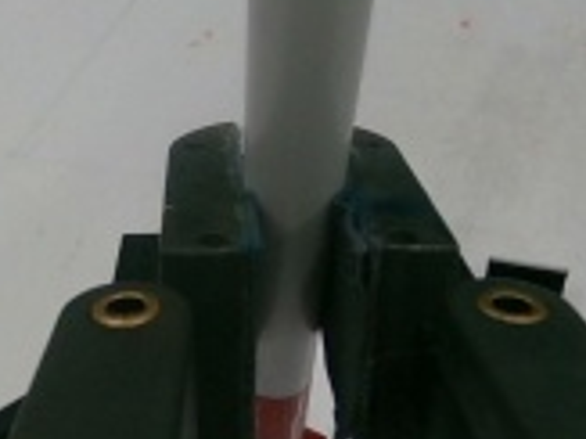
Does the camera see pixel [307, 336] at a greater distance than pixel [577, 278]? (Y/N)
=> N.
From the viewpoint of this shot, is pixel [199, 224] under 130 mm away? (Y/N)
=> Y.
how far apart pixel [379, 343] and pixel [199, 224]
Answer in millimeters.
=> approx 23 mm
